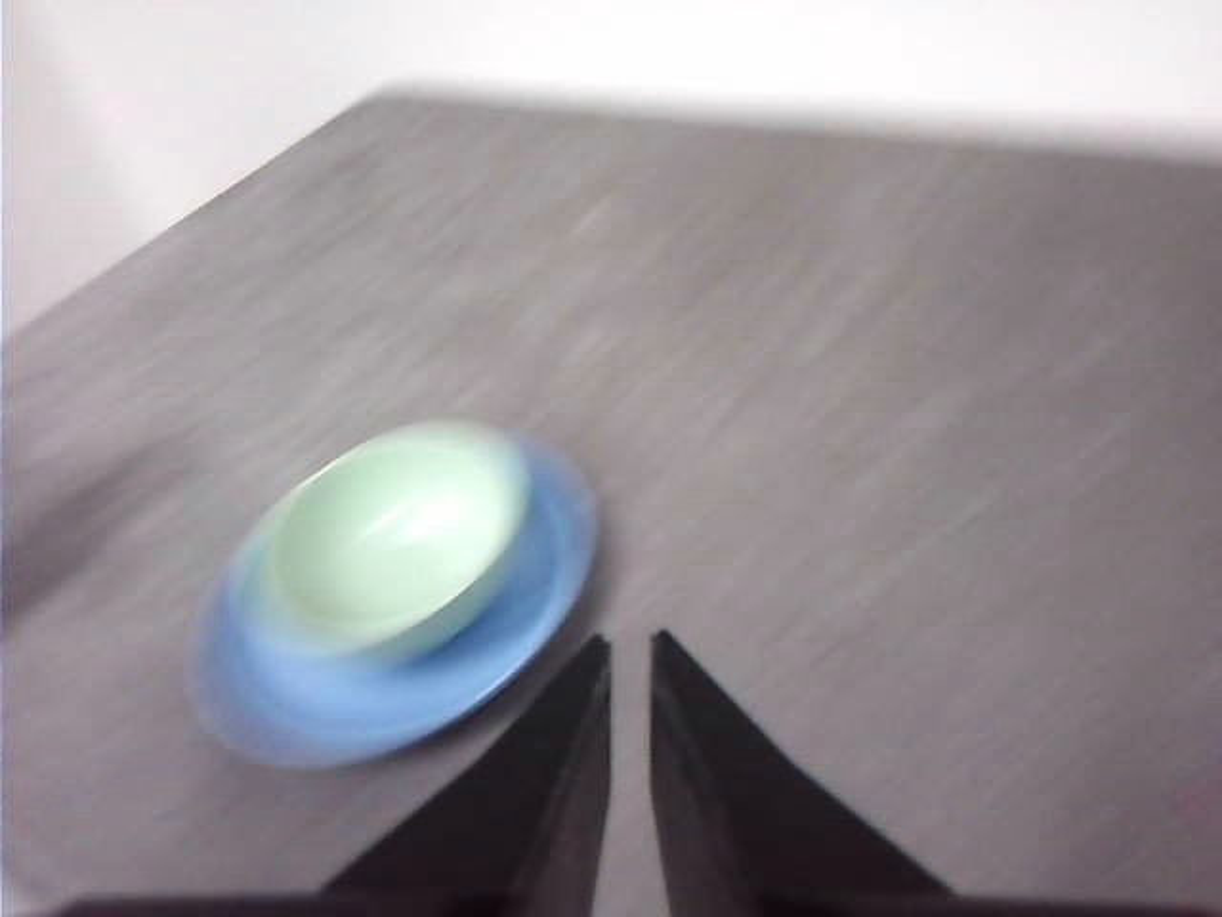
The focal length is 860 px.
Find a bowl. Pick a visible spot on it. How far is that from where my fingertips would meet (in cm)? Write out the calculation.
Where the fingertips would meet: at (633, 662), depth ≈ 12.3 cm
Bowl: at (398, 533), depth ≈ 49.4 cm
Forward = object depth - fingertip depth = 49.4 - 12.3 = 37.1 cm
Right of the fingertips ≈ -13.2 cm
Down from the fingertips ≈ 1.5 cm
Total distance = sqrt(forward^2 + right^2 + down^2) = sqrt(37.1^2 + (-13.2)^2 + 1.5^2) = 39.4 cm
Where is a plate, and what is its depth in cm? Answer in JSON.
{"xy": [537, 602], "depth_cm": 45.9}
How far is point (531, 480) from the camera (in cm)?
51.1
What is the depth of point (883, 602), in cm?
43.7
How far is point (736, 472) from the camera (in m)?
0.52
